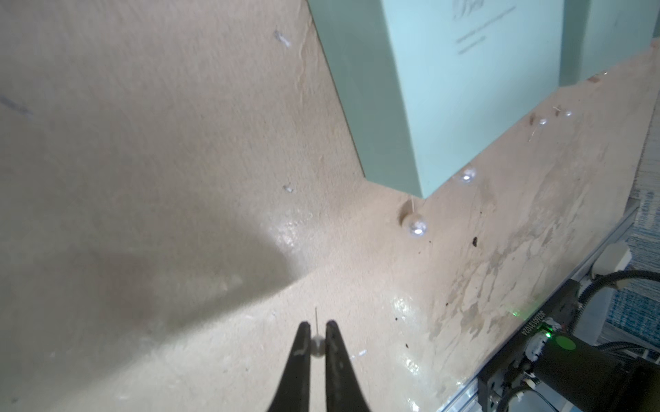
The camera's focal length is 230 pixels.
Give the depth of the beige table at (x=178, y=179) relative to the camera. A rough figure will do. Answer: 8 cm.
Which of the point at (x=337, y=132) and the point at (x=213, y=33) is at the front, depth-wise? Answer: The point at (x=213, y=33).
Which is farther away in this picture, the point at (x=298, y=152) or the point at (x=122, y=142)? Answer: The point at (x=298, y=152).
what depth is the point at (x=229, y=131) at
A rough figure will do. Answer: 8 cm.
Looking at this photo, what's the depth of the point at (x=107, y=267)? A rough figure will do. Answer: 7 cm.
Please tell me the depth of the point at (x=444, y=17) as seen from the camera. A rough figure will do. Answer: 7 cm.
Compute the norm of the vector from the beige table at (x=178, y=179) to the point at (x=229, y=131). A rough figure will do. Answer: 2 cm.
